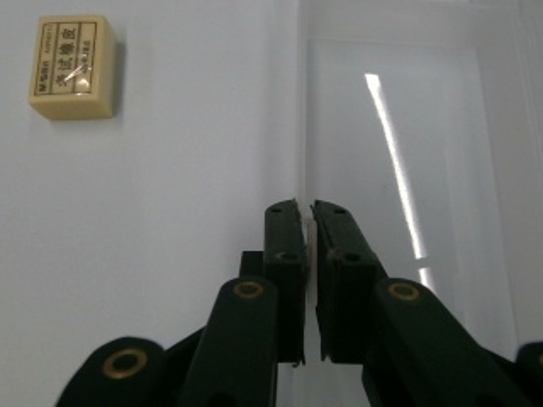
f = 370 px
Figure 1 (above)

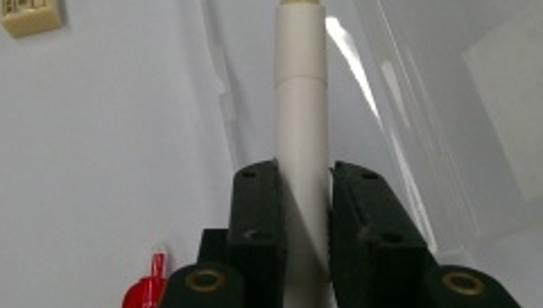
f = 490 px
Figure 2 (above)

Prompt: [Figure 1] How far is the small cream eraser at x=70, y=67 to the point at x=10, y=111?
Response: Around 3.0 centimeters, point to point.

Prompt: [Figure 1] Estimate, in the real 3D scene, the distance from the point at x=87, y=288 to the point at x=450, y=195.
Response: I'd say 12.0 centimeters.

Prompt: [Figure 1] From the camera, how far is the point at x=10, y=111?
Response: That's 12.6 centimeters.

